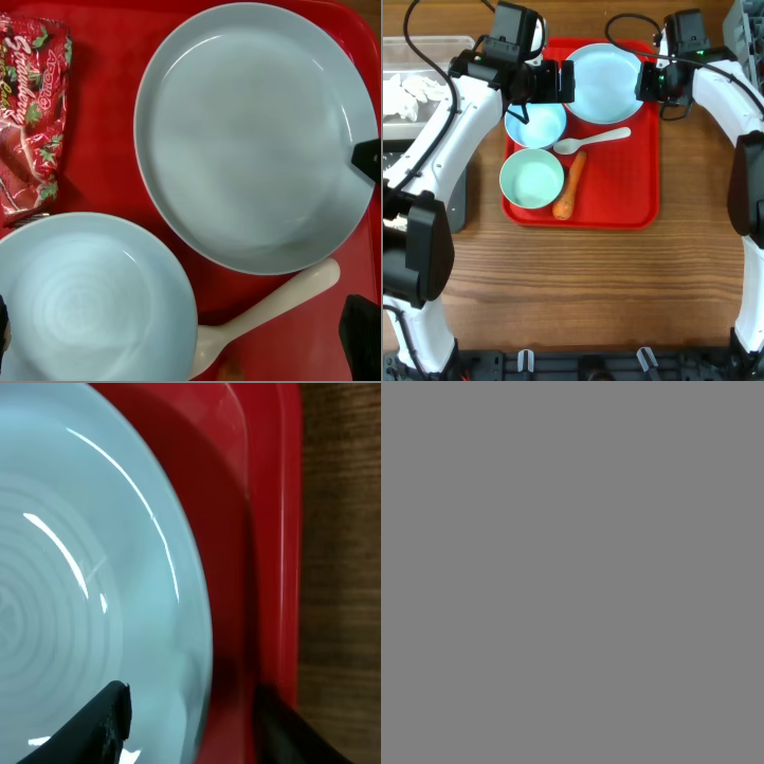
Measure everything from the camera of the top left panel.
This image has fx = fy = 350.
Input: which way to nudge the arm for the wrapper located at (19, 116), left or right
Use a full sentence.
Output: Aligning the TCP with the wrapper located at (19, 116) requires a shift to the left.
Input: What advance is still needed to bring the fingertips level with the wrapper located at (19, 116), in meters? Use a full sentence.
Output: Ignoring sideways offset, the wrapper located at (19, 116) is ahead of the fingertips along the gripper's pointing direction by 0.125 m.
